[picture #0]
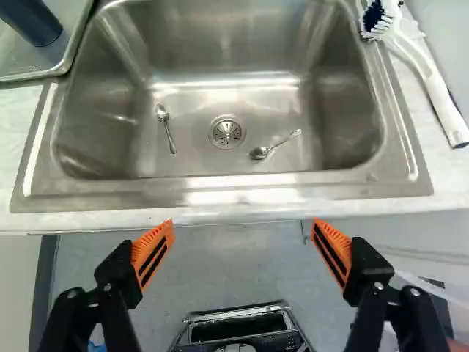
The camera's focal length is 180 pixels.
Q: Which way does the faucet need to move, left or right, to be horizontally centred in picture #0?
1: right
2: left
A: 1
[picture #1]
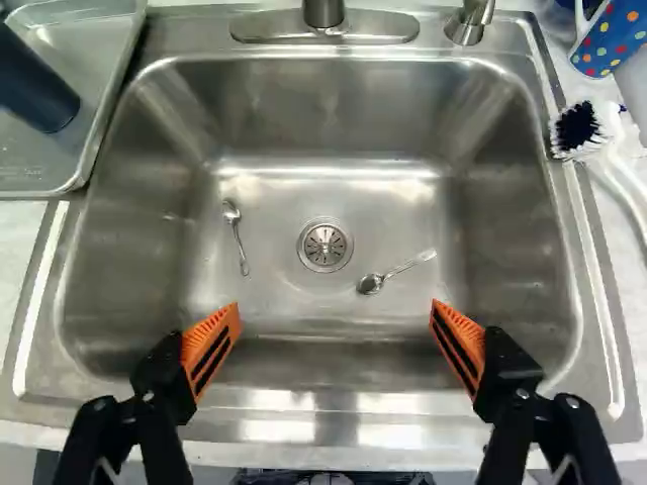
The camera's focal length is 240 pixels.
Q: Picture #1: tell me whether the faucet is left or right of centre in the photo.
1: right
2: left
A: 1
